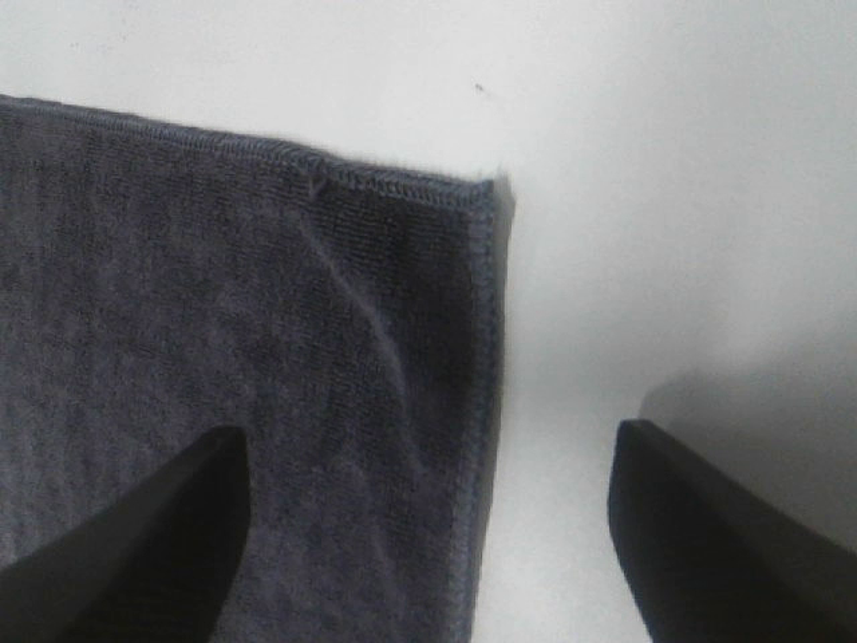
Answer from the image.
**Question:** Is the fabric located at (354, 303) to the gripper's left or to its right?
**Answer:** left

